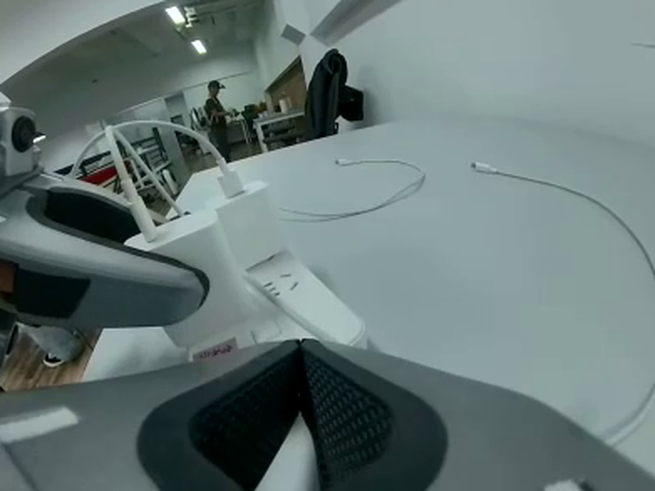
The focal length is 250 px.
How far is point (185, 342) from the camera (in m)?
0.12
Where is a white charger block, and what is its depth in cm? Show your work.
Position in the image: (248, 215)
Edges: (238, 195), (269, 259)
Span in the image = √((269 - 238)² + (259 - 195)²) = 71 px
Physical span ≈ 5.3 cm
Distance from the camera = focal length · physical span / span in the image = 250 · 5.3 / 71 = 18.7 cm
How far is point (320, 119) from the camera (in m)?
1.61
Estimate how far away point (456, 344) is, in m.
0.12
